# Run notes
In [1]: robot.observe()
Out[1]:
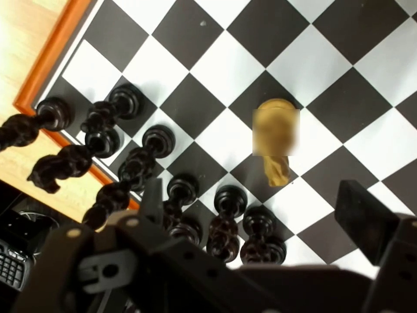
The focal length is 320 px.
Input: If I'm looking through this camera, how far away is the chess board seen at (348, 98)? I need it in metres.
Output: 0.222 m
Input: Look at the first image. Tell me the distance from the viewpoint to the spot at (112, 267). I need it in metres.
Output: 0.110 m
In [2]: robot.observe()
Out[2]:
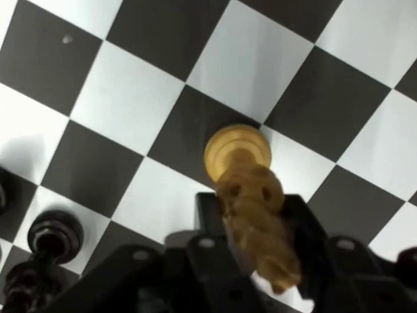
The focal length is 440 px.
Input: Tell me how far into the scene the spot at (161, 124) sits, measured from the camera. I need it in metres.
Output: 0.200 m
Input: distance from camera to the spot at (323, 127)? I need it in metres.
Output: 0.201 m
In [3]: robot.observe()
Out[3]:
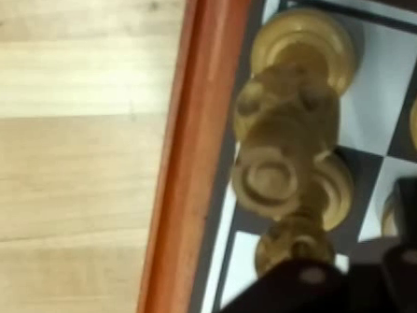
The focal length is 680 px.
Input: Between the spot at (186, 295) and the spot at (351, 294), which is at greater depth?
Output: the spot at (186, 295)
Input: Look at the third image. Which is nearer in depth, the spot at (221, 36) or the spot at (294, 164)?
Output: the spot at (294, 164)
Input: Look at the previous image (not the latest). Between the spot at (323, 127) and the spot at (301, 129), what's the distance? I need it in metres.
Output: 0.009 m
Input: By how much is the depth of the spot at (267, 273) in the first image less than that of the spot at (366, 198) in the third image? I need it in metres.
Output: 0.116 m
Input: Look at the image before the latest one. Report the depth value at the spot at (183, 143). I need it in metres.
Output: 0.203 m
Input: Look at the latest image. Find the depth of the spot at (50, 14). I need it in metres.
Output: 0.230 m
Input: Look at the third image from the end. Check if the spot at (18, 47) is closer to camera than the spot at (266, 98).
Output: no
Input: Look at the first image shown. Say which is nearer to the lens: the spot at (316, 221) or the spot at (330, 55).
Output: the spot at (330, 55)
